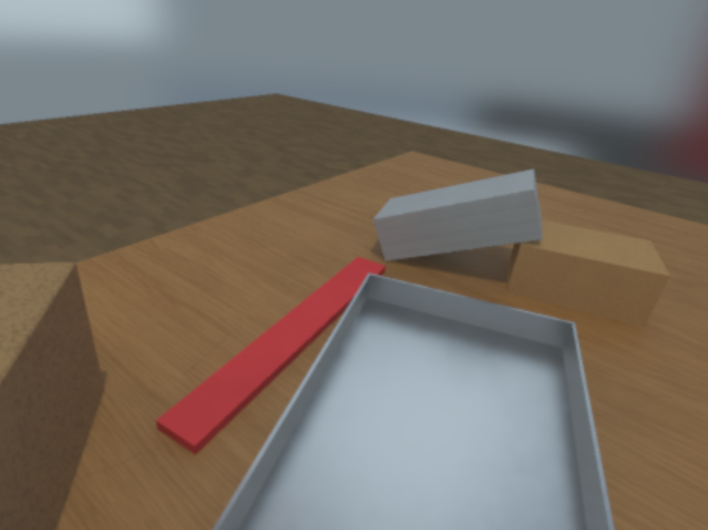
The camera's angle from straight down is 61°.
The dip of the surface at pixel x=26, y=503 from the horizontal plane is 90°.
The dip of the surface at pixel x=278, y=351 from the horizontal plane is 0°.
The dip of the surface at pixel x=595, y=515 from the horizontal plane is 90°.
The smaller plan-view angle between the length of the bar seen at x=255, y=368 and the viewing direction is 25°.
